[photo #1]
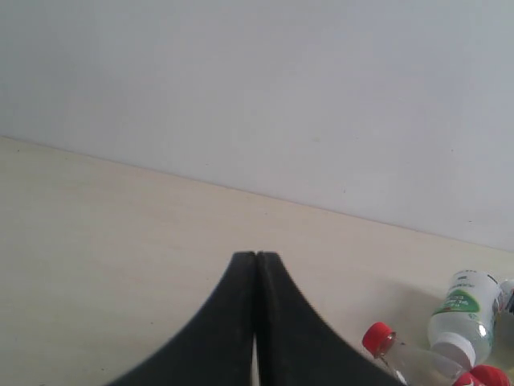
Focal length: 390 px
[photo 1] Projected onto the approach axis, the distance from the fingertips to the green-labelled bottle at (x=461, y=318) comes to 24.0 centimeters.
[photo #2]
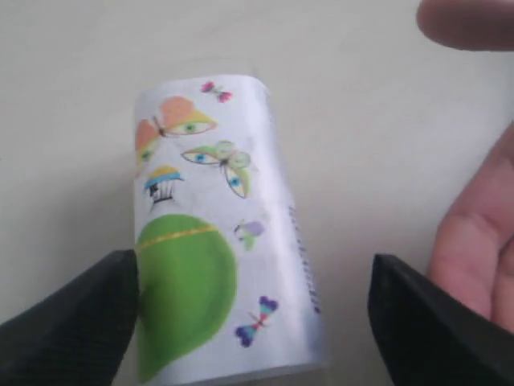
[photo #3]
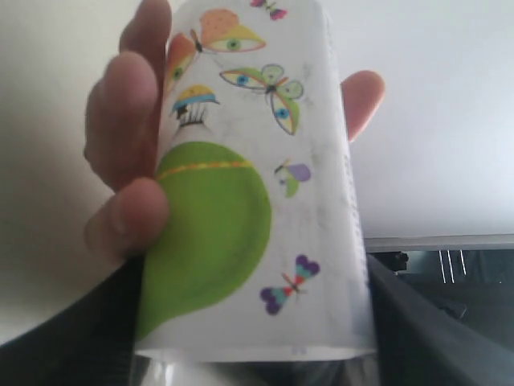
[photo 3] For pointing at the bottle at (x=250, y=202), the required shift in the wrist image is up.
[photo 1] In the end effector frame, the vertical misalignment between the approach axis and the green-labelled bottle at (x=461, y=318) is 21.7 centimeters down.
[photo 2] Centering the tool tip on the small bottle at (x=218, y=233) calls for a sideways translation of 1.4 centimeters left.
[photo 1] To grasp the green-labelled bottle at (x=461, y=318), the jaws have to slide right.
